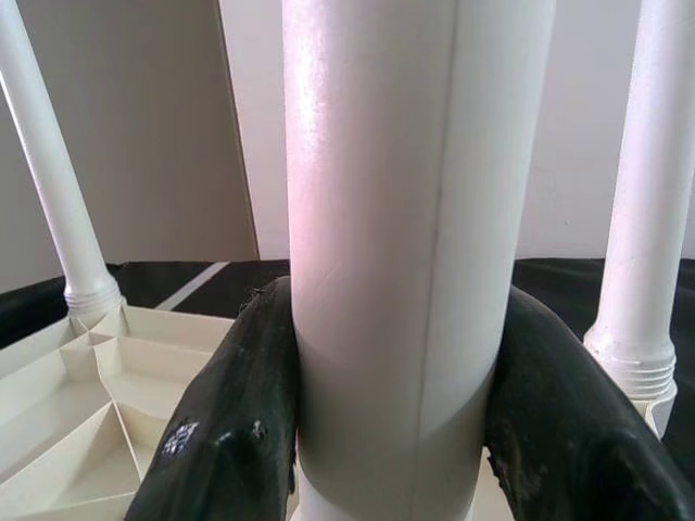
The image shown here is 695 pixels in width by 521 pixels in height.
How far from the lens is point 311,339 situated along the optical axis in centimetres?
6.7

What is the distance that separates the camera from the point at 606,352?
301 mm

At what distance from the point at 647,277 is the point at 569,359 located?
0.883 ft

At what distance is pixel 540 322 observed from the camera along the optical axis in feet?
0.226

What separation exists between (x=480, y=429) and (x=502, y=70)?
2.15 inches

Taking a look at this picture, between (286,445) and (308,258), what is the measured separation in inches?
1.07

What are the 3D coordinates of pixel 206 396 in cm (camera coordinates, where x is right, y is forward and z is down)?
(-1.9, 6.0, 1.9)

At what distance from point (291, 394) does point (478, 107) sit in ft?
0.160

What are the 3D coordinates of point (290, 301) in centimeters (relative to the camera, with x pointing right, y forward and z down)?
(-1.0, 7.7, 0.8)

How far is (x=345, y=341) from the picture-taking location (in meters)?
0.063

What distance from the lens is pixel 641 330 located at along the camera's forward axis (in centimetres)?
28.7

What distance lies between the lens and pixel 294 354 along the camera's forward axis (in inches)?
2.75

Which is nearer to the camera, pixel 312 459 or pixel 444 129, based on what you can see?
pixel 444 129

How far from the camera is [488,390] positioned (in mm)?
69

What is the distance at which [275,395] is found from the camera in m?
0.062

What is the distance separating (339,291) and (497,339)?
0.084 feet

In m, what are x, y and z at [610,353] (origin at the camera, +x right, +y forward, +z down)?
(0.180, 0.300, 0.067)

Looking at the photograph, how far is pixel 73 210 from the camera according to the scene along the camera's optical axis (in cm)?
40.9
